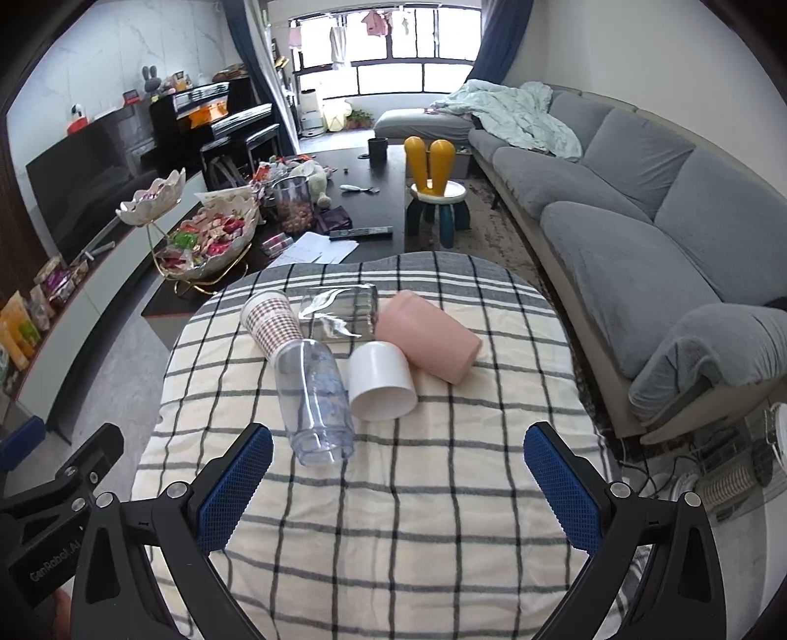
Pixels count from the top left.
- the pink cup at (433, 340) distance from the white cup at (381, 390): 77 mm
- closer to viewer the houndstooth paper cup at (269, 318) vs the white cup at (381, 390): the white cup
- the white cup at (381, 390) width, estimated: 61 mm
- the pink cup at (433, 340) or the checked cloth at (436, 536) farther away: the pink cup
